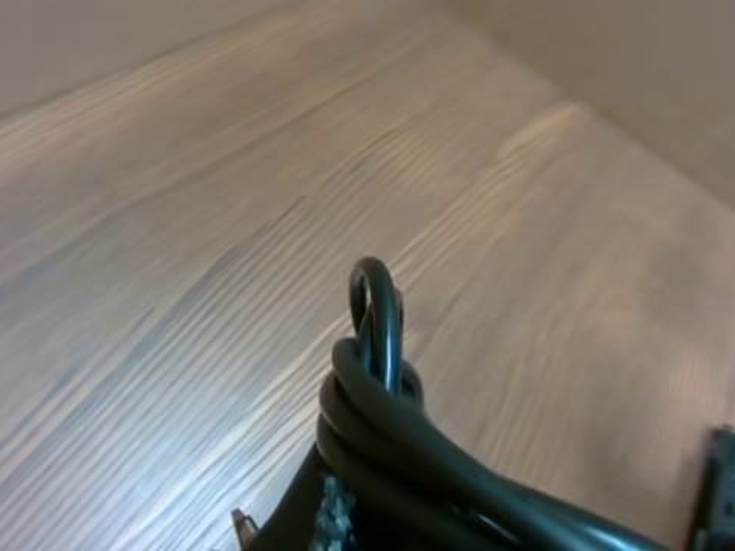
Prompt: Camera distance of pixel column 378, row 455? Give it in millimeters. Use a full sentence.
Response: The distance between the lens and pixel column 378, row 455 is 71 millimeters.

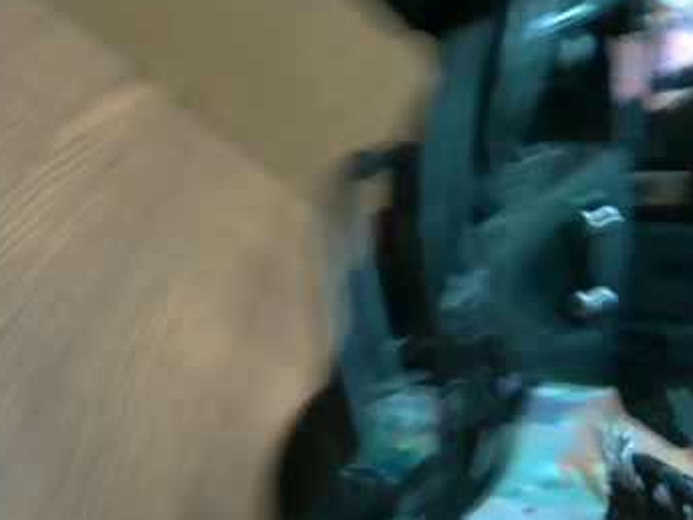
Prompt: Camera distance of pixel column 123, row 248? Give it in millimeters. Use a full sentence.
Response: The distance between the lens and pixel column 123, row 248 is 628 millimeters.

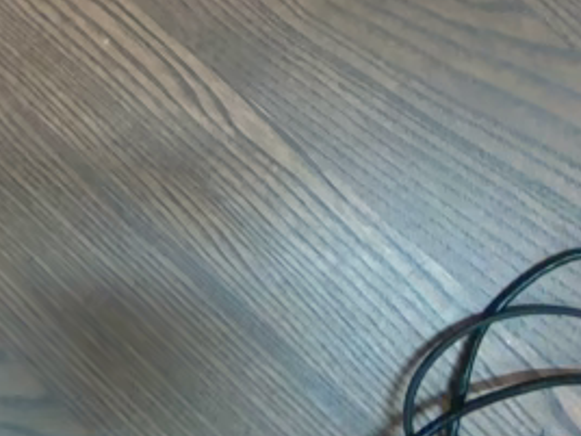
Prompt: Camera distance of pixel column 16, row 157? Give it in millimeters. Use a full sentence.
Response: The distance between the lens and pixel column 16, row 157 is 321 millimeters.

